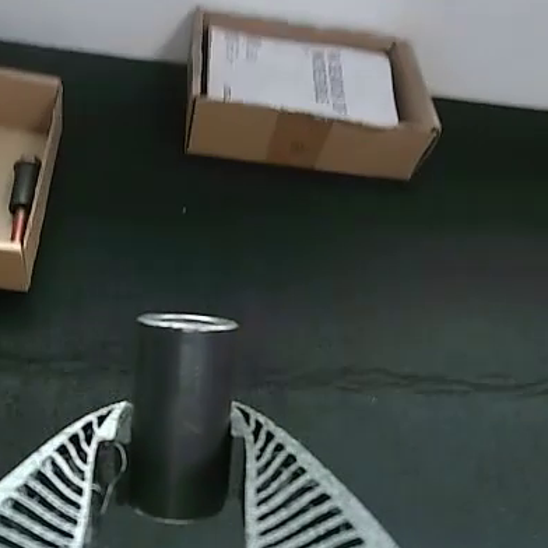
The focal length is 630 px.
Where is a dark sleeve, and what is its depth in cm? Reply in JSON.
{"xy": [182, 418], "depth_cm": 11.6}
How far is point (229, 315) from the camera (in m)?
0.41
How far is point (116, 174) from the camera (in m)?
0.47
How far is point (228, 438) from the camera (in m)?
0.12
